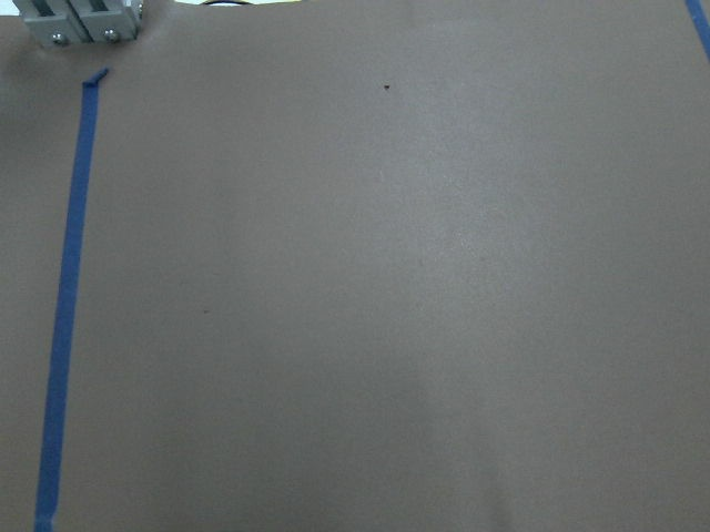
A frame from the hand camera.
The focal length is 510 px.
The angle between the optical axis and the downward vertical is 21 deg.
